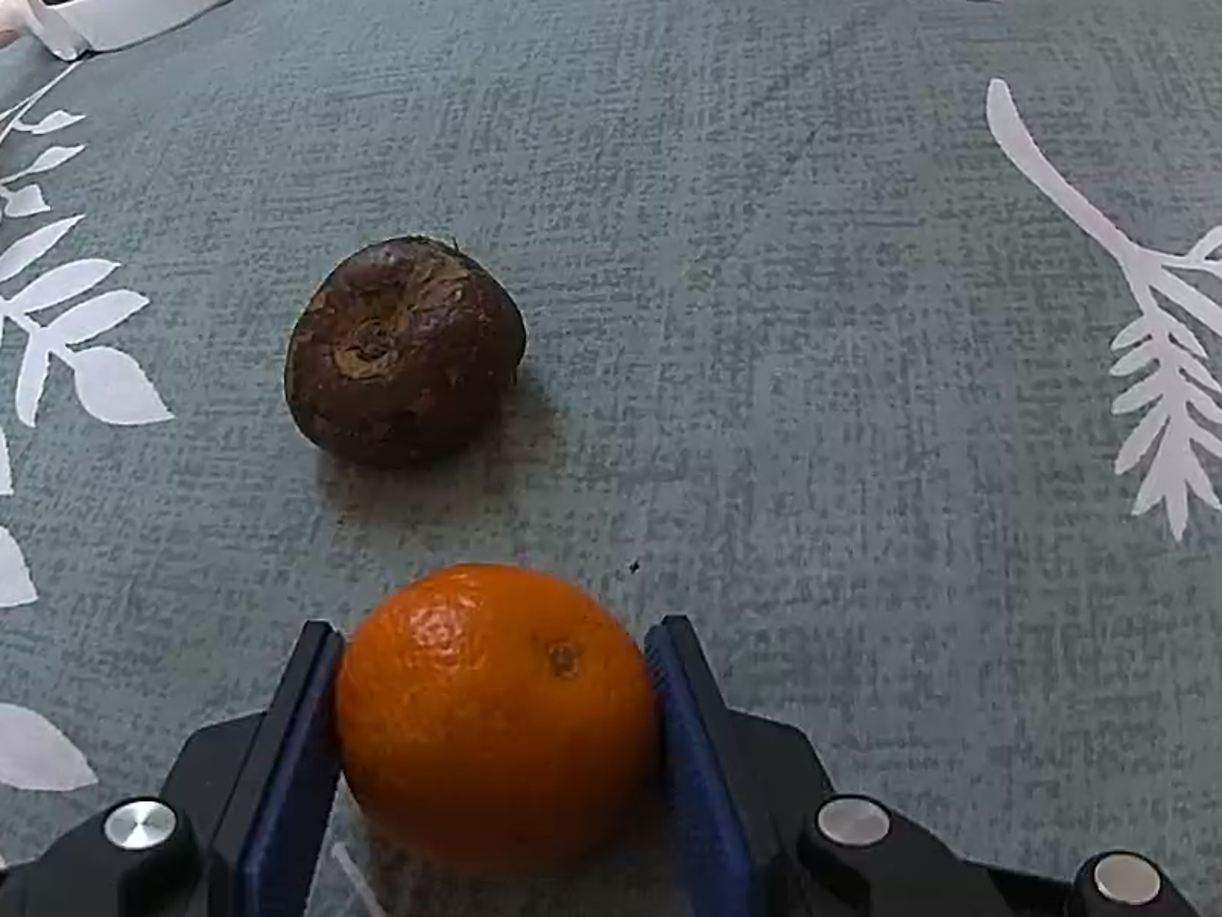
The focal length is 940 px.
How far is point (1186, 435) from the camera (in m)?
0.12
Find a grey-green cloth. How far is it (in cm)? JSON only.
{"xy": [1158, 402], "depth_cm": 12.2}
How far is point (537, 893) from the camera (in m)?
0.11
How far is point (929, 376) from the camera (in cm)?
14.0
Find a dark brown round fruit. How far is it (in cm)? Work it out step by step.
Location: (408, 347)
Edges: (350, 459), (455, 250)
Size in the image = sqrt((455 - 350)^2 + (459 - 250)^2) = 234 px
Real size: about 4.0 cm
Depth = focal length * real size / size in the image = 940 * 4.0 / 234 = 16.1 cm
